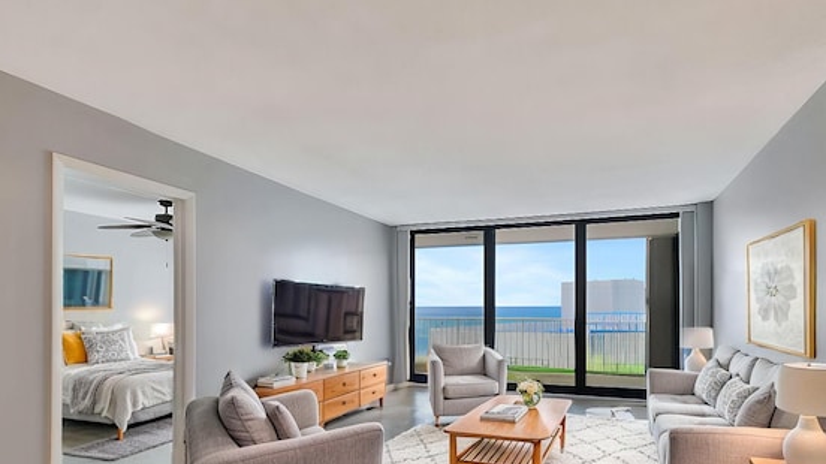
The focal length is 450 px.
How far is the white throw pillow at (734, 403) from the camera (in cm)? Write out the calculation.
Endpoints: (756, 386), (729, 423)
True size ≈ 30.6 cm
Size in pixels = √((756 − 729)² + (423 − 386)²) = 46 px
Depth = focal length × true size ÷ size in pixels = 450 × 30.6 ÷ 46 = 299.3 cm
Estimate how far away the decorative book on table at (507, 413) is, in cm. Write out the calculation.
Endpoints: (482, 413), (526, 413)
True size ≈ 32.9 cm
Size in pixels = 526 − 482 = 44 px
Depth = focal length × true size ÷ size in pixels = 450 × 32.9 ÷ 44 = 336.5 cm
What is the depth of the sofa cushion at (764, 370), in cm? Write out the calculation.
Endpoints: (767, 359), (760, 387)
True size ≈ 19.3 cm
Size in pixels = √((767 − 760)² + (387 − 359)²) = 29 px
Depth = focal length × true size ÷ size in pixels = 450 × 19.3 ÷ 29 = 299.5 cm
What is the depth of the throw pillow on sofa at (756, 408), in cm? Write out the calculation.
Endpoints: (768, 383), (767, 427)
True size ≈ 23.9 cm
Size in pixels = √((768 − 767)² + (427 − 383)²) = 44 px
Depth = focal length × true size ÷ size in pixels = 450 × 23.9 ÷ 44 = 244.4 cm
